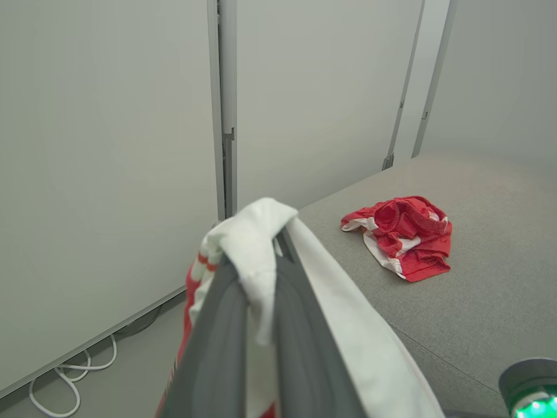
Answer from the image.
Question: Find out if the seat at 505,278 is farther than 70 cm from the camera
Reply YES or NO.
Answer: NO

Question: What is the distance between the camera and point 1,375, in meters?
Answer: 0.520

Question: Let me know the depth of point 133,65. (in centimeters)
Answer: 50.8

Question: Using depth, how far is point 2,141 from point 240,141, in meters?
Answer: 0.497

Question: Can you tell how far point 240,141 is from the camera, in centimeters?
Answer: 77.3

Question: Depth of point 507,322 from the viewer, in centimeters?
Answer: 39.4

